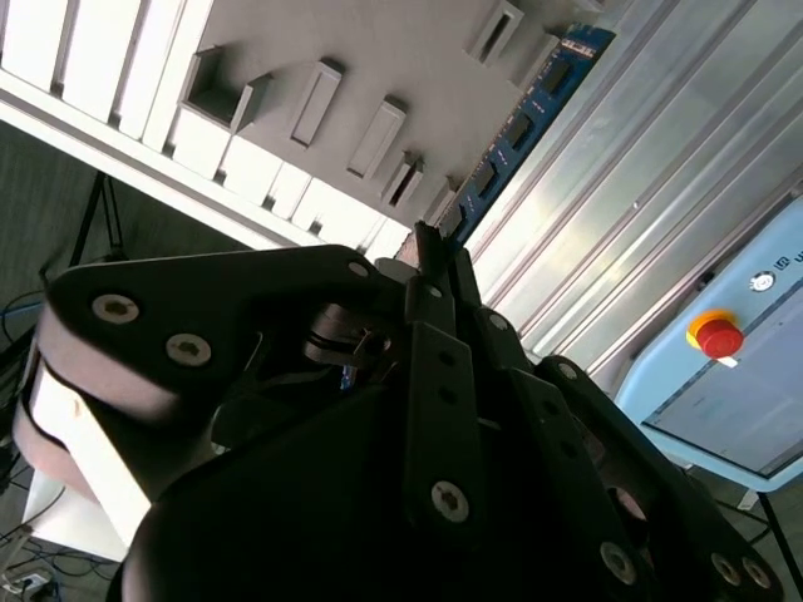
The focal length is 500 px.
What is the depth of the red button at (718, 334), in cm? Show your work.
Actual size ≈ 2.8 cm
Opposite edges: (712, 321), (729, 355)
Size in the image = sqrt((729 - 712)^2 + (355 - 321)^2) = 38 px
Distance = focal length * actual size / size in the image = 500 * 2.8 / 38 = 36.8 cm
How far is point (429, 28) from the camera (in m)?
0.305
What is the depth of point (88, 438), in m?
0.072
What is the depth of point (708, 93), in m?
0.325
